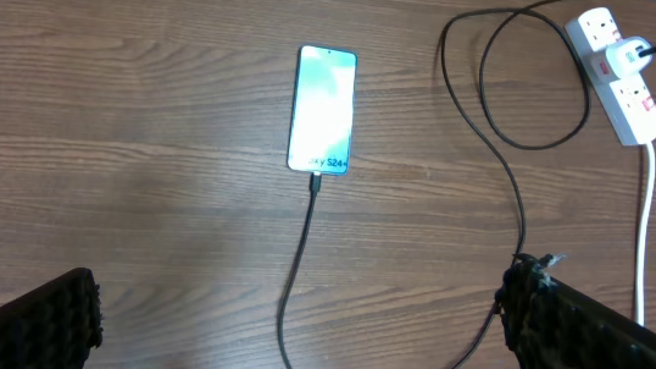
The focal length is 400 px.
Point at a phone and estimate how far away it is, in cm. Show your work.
Position in the image: (322, 117)
Opposite edges: (317, 171), (330, 48)
Apparent size = √((330 - 317)² + (171 - 48)²) = 124 px
True size ≈ 15.6 cm
Depth = focal length · true size / apparent size = 400 · 15.6 / 124 = 50.3 cm
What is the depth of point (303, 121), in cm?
48.6
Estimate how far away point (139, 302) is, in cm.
43.9
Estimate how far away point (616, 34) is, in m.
0.568
